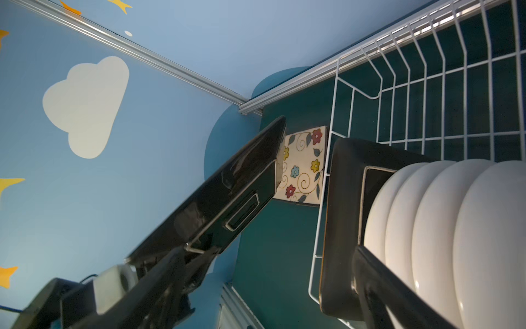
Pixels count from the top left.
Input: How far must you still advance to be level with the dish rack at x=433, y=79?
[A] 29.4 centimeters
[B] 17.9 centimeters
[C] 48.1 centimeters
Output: [A]
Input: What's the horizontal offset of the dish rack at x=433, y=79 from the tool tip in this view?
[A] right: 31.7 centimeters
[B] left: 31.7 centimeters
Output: [A]
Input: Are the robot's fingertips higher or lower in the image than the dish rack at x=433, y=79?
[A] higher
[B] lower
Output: [B]
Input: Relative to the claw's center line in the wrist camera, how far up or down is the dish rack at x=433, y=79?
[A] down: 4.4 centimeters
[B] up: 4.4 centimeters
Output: [B]
